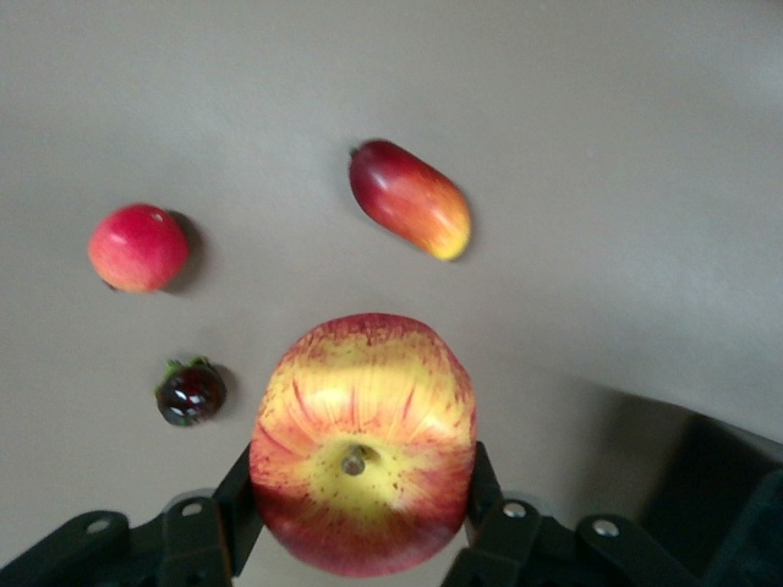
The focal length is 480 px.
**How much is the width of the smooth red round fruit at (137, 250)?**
7.9 cm

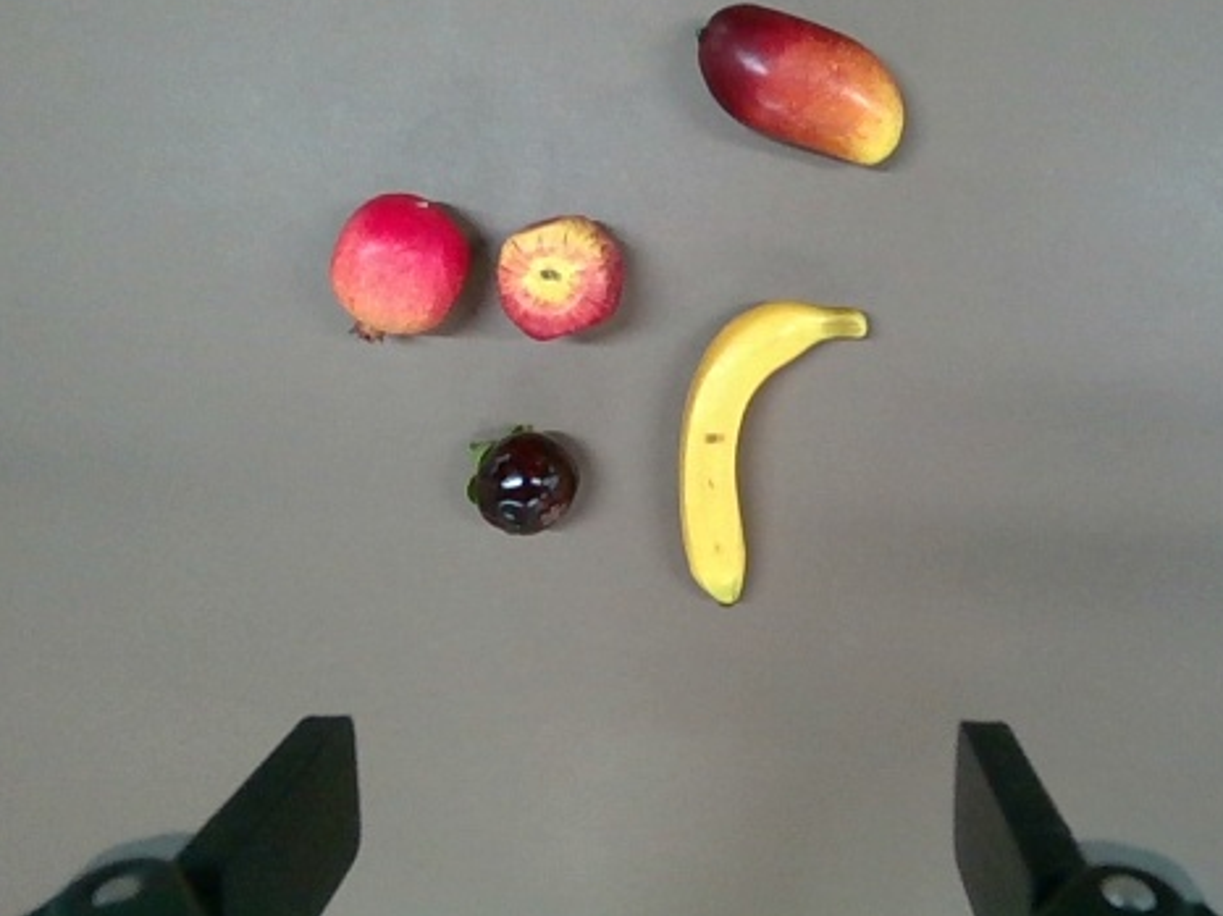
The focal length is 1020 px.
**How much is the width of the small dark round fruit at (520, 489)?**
5.7 cm

